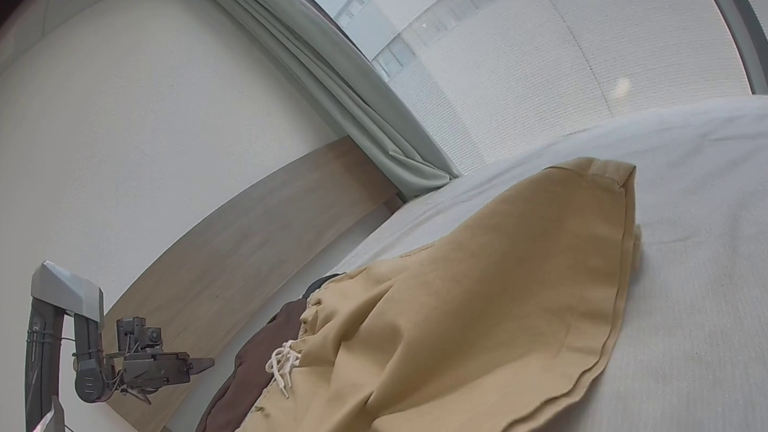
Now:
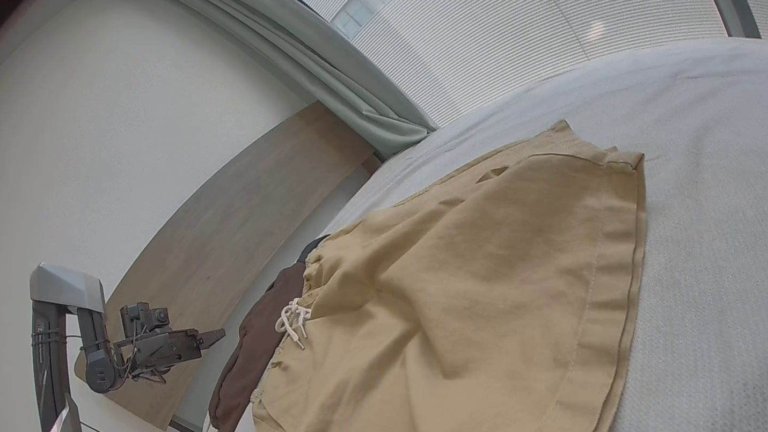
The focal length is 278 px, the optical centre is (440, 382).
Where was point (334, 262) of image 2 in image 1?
[329, 311]
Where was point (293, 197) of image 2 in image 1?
[311, 228]
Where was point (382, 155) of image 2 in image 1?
[404, 196]
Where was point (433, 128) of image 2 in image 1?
[456, 175]
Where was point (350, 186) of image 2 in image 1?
[369, 223]
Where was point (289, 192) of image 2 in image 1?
[308, 223]
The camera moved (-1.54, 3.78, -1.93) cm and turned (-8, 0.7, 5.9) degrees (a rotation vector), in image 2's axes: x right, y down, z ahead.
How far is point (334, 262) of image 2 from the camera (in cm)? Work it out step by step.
In image 1: (329, 311)
Lens distortion: too large to triangulate
Depth ~ 33.1 cm
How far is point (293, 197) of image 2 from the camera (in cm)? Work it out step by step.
In image 1: (311, 228)
Lens distortion: too large to triangulate
Depth ~ 90.0 cm
